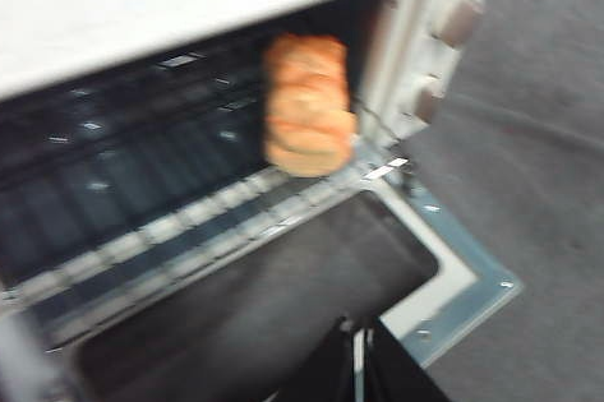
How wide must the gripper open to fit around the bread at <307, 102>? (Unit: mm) 54
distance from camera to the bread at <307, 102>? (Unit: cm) 36.1
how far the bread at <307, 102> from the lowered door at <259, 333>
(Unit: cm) 15.7
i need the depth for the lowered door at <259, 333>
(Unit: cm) 38.7
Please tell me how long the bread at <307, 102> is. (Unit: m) 0.098
